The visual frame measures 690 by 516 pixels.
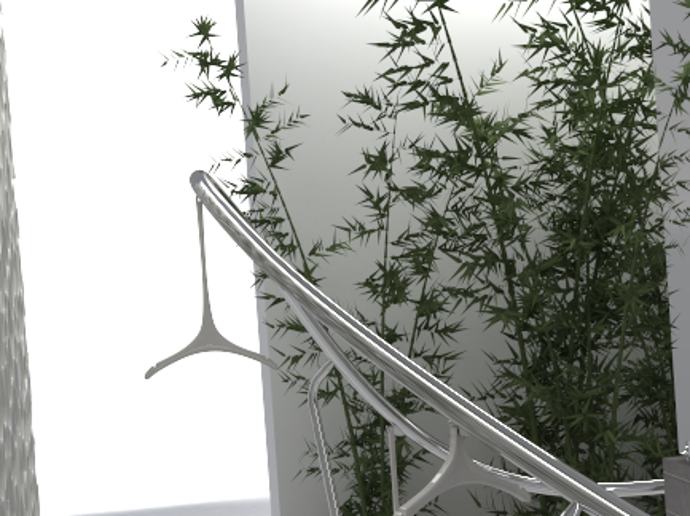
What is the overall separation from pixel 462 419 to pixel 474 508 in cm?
486

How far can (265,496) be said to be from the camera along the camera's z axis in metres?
10.3

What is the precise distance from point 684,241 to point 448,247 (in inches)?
123

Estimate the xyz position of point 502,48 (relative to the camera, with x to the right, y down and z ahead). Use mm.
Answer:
(868, -1155, 7817)

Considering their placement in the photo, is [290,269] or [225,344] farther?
[225,344]

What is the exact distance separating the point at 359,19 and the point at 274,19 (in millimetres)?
462

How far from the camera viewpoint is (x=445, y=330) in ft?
23.0

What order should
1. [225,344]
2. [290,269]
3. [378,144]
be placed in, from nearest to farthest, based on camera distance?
[290,269] → [225,344] → [378,144]

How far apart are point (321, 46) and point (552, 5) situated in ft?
4.14

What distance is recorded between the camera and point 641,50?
687cm

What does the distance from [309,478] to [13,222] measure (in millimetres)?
2836

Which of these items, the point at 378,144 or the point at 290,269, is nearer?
the point at 290,269

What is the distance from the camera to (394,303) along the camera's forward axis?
7.13 meters

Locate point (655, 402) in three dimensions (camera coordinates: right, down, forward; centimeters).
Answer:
(159, 74, 730)

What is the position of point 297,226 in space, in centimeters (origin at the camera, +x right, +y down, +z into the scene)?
(-26, -17, 762)

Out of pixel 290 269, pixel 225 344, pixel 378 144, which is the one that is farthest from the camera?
pixel 378 144

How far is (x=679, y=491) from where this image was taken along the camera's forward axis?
4.76 m

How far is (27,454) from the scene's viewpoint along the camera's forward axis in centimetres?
520

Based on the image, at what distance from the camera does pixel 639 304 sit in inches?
289

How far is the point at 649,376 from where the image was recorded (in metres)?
7.11

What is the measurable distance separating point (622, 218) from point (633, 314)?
88 centimetres

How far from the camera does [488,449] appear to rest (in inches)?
307
